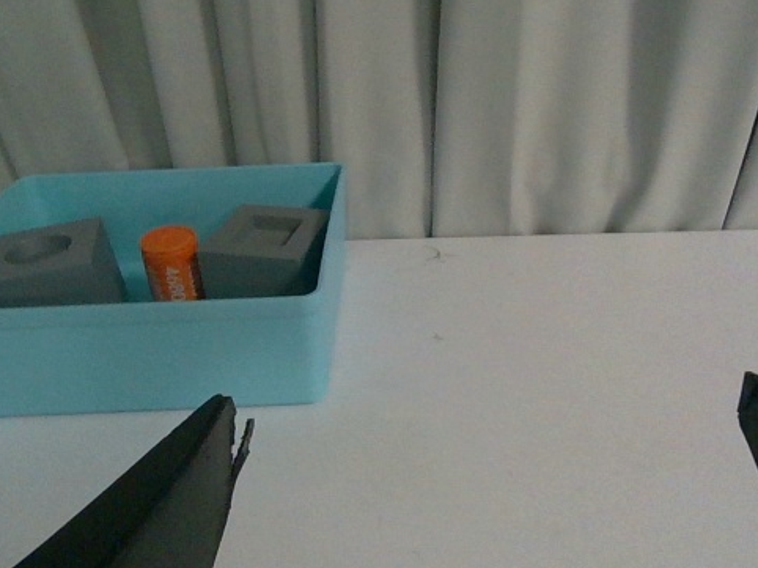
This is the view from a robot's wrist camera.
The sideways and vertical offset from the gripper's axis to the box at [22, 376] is 28.7cm left and 22.4cm down.
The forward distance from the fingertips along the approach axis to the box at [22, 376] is 26.4cm.
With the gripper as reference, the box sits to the left.
